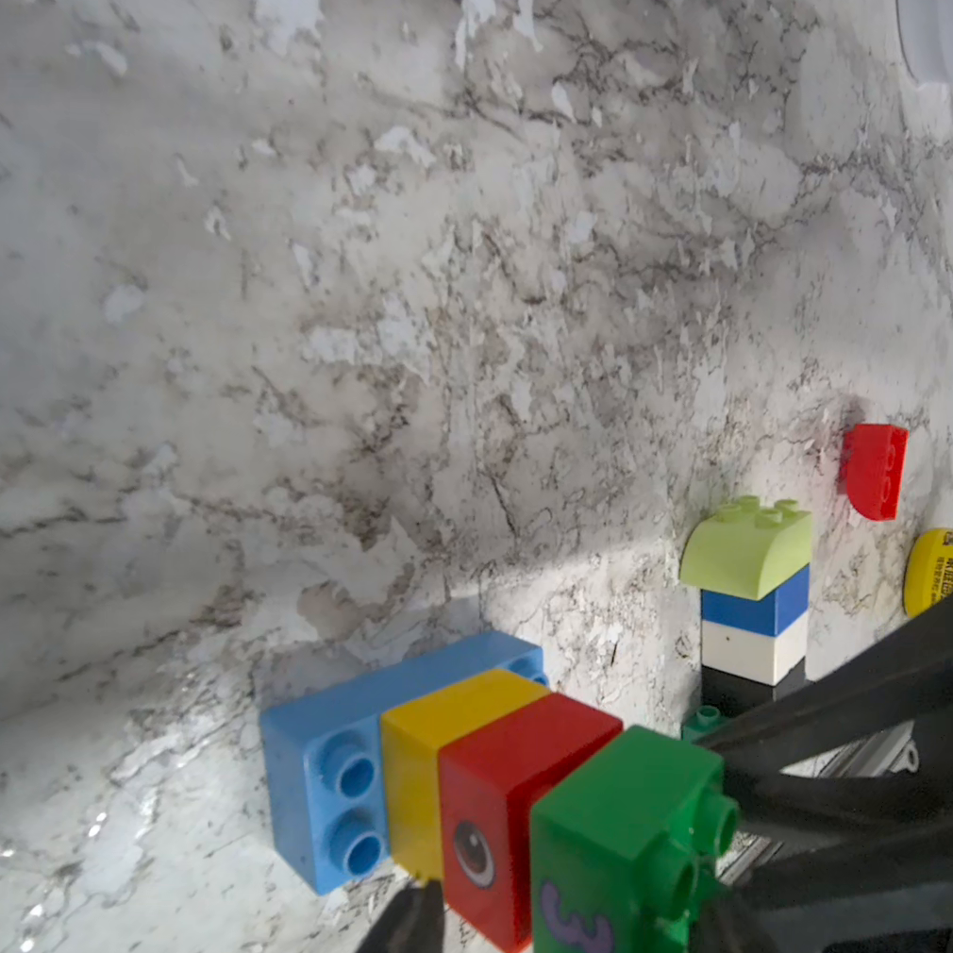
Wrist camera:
Give the horizontal offset in the image from the fingertips to the green brick at (627, 861). [m]
0.009 to the right

The distance from the gripper fingertips to the loose red brick at (874, 469) is what? [m] Leave out the unit.
0.311

In the camera on the hand, the green brick at (627, 861) is how much up or down from the gripper center line? [m]
0.011 up

